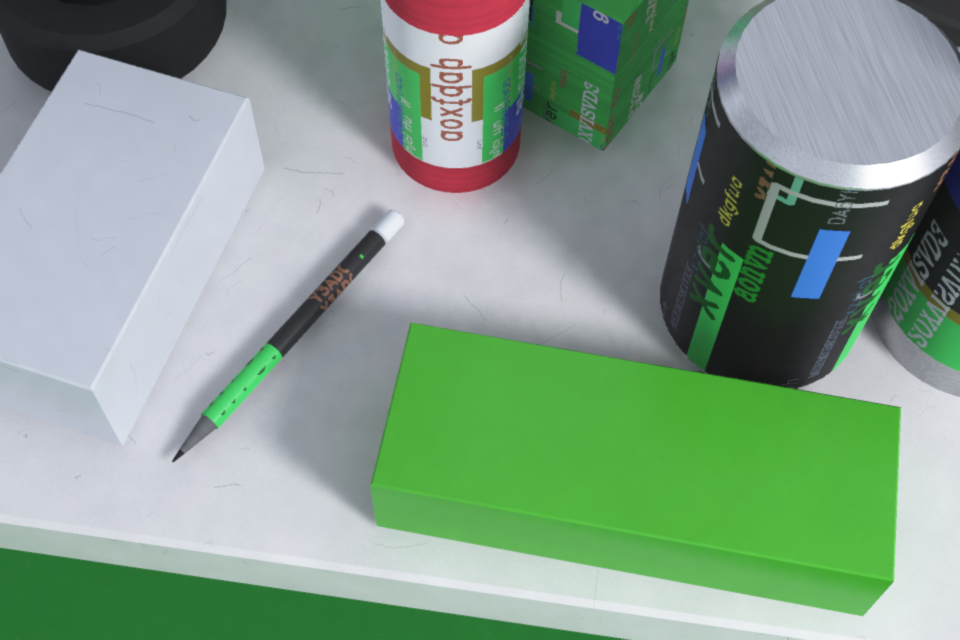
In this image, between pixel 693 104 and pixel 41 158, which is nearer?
pixel 41 158

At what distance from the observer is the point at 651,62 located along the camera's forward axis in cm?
47.1

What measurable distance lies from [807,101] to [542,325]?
0.136m

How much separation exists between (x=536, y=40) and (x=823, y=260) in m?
0.142

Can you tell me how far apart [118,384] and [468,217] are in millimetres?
133

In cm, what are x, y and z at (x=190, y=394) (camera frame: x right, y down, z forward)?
(-9.3, 2.4, 43.1)

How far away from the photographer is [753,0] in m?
0.515

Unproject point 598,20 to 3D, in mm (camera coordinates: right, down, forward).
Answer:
(38, -95, 426)

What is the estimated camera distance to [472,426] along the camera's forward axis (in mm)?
389

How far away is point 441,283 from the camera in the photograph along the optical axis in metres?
0.452

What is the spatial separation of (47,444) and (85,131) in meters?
0.100

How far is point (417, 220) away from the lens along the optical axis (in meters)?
0.464

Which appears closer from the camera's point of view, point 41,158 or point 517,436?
point 517,436

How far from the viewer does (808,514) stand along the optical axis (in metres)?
0.378

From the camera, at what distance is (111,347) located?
0.392 m

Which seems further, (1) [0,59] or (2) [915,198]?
(1) [0,59]

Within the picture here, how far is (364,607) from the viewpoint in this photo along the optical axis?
1.302 metres
